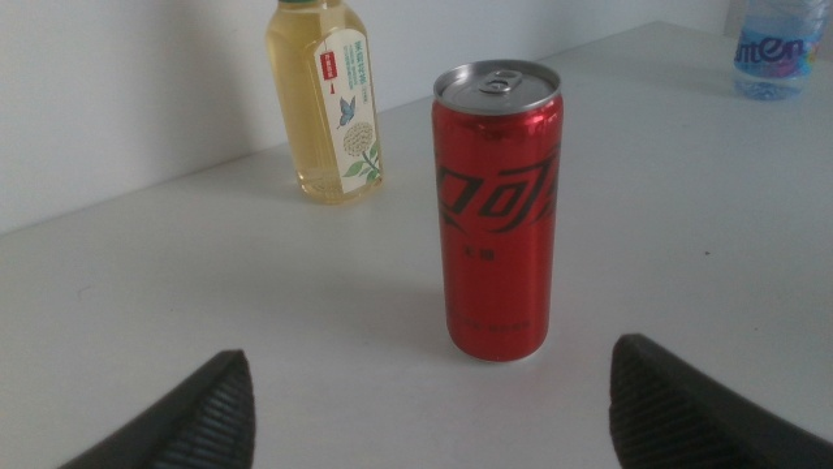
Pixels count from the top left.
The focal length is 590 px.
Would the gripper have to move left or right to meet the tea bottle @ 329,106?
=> left
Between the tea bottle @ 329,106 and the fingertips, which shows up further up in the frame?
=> the tea bottle @ 329,106
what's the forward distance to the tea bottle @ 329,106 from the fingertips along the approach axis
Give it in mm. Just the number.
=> 322
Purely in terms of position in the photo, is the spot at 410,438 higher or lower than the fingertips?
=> lower
